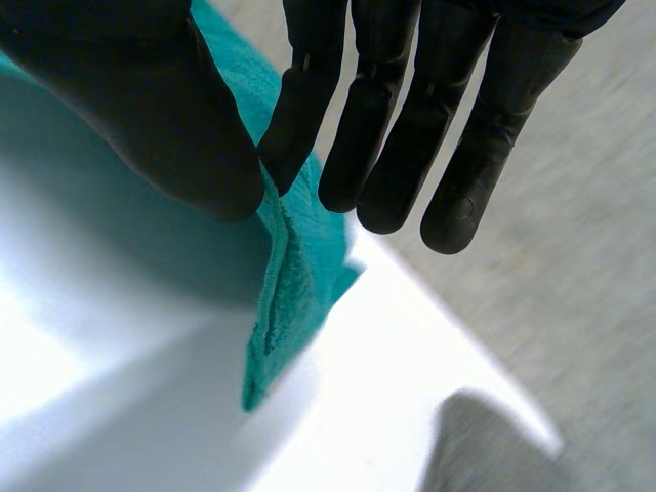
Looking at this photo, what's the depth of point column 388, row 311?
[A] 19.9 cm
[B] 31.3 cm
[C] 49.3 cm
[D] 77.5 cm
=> C
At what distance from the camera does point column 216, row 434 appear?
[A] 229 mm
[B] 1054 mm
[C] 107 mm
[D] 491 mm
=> A
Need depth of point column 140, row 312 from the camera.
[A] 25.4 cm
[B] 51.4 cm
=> A
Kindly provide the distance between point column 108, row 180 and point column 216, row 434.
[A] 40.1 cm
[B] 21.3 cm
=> B
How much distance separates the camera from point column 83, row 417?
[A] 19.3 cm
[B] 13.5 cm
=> A
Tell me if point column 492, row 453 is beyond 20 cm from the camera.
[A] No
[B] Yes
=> B
